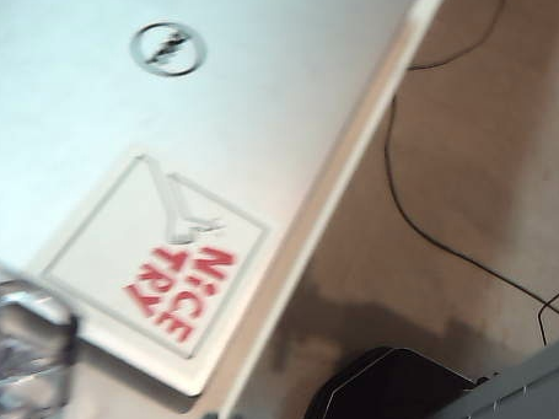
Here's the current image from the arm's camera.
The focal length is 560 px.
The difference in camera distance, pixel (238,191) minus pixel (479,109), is -116.5 cm.
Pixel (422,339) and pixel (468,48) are 86.6 cm apart.
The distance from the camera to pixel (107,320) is 24.7 cm.
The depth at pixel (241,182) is 29.5 cm.
